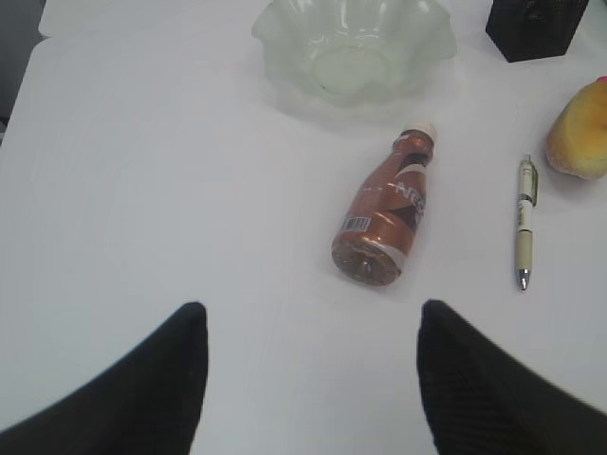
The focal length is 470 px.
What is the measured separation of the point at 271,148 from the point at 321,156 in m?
0.05

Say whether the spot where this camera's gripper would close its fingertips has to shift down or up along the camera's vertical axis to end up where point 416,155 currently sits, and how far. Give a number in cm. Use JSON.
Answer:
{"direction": "up", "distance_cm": 8.1}

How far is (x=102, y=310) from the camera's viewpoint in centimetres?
37.8

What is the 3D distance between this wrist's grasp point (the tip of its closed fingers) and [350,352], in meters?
0.24

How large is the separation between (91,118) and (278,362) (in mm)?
351

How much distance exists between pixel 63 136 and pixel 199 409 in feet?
1.56

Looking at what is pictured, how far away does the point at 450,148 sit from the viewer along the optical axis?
0.47 meters

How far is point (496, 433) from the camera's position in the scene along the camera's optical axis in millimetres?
76

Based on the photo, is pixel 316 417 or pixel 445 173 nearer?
pixel 316 417

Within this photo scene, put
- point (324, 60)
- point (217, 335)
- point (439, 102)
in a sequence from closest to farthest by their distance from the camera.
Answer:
1. point (217, 335)
2. point (439, 102)
3. point (324, 60)

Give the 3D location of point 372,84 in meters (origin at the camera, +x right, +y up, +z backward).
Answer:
(0.078, 0.145, -0.534)

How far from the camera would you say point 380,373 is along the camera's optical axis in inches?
13.37

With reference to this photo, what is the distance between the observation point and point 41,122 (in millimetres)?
520

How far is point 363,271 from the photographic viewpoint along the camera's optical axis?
36.4cm

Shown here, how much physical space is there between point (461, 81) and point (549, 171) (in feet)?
0.49

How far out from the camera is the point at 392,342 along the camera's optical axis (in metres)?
0.35

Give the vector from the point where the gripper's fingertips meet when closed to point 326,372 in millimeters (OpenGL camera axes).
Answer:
(14, -85, -221)

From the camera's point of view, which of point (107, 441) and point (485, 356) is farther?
point (485, 356)

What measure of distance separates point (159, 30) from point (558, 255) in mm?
539

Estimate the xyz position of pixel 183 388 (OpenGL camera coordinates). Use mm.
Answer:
(-26, -37, -100)

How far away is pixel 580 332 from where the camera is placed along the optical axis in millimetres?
353

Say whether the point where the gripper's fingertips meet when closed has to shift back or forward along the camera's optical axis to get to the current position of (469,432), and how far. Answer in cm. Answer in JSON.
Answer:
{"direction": "back", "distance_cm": 3.2}

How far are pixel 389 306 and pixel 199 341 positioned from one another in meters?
0.28

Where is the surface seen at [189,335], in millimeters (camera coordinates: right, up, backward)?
(-25, -27, -103)

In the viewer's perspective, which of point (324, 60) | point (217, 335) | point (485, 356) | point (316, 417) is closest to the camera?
point (485, 356)

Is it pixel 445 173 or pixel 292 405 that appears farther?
pixel 445 173

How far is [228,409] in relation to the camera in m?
0.33
